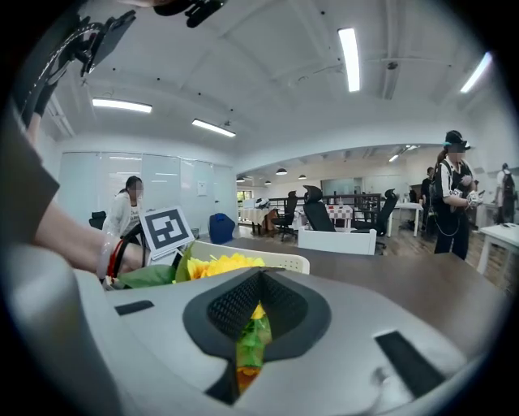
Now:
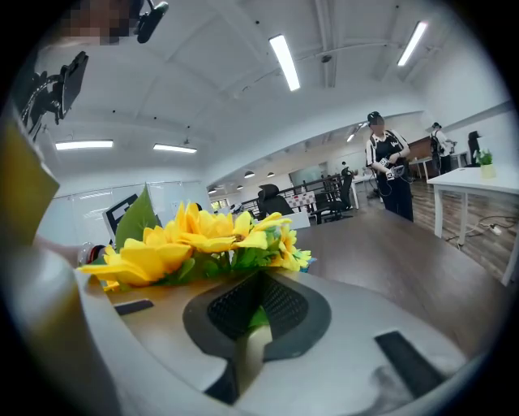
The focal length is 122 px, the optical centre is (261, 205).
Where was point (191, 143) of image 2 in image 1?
[232, 126]
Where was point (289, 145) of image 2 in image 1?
[331, 151]
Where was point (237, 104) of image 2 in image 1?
[286, 96]
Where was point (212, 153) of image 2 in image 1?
[249, 142]
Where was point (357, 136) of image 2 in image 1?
[400, 158]
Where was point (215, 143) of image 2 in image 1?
[254, 132]
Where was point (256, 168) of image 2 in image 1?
[290, 167]
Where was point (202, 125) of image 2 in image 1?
[245, 111]
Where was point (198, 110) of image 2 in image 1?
[244, 95]
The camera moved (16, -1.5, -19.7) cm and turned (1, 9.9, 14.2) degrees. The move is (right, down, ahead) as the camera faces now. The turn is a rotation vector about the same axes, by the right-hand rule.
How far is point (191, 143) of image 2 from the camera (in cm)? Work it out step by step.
Match in image 1: (232, 126)
Lens distortion: too large to triangulate
Depth by eye: about 364.8 cm
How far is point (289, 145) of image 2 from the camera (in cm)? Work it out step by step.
Match in image 1: (331, 151)
Lens distortion: too large to triangulate
Depth by eye: about 323.0 cm
